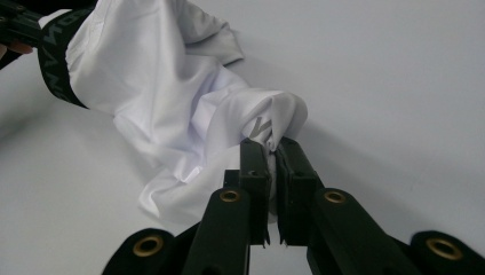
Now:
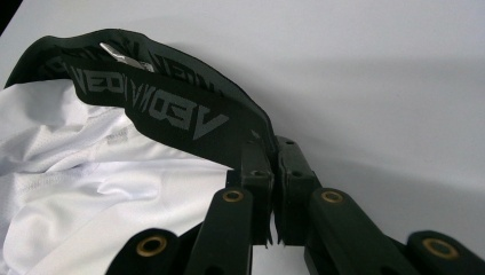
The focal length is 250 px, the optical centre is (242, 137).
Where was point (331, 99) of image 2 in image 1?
[477, 150]
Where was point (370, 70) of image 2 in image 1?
out of view
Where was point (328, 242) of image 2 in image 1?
on the gripper
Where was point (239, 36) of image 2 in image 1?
[396, 73]
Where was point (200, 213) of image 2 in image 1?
hidden
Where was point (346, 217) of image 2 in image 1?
on the gripper
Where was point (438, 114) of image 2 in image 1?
out of view
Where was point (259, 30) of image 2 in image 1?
[415, 75]
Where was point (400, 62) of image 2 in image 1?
out of view
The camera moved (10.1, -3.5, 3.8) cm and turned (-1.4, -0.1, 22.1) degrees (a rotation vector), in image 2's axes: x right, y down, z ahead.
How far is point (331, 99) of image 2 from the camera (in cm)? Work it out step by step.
In image 1: (477, 150)
Lens distortion: small
Corrected for the turn = (477, 150) rotated by (1.4, 0.1, -22.1) degrees = (465, 54)
Disparity in x = 465 - 331 = 134 px
Pixels from centre = 465 - 242 = 223 px
Depth = (focal length × move right - pixels from centre × move ahead) / disparity = (250 × 10.1 - 223 × 3.8) / 134 = (2525 - 847.4) / 134 = 1677.6 / 134 = 12.5 cm
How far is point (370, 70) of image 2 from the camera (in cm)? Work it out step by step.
In image 1: out of view, so can't triangulate
Estimated depth ≈ 11.9 cm
